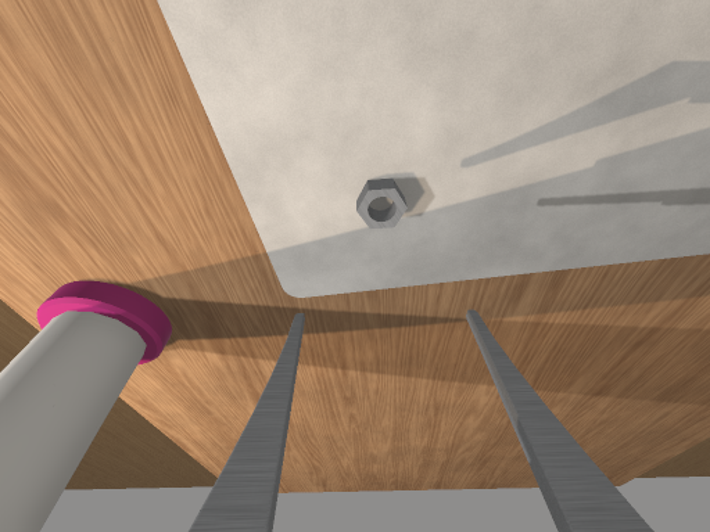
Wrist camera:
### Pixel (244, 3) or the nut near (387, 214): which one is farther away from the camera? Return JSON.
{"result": "nut near (387, 214)"}

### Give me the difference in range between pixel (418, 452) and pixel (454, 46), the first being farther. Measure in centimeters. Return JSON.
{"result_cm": 33.9}

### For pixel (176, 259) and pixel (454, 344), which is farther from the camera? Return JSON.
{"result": "pixel (454, 344)"}

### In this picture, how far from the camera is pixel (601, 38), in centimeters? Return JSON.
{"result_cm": 13.4}

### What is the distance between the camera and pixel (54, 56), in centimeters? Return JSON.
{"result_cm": 13.8}

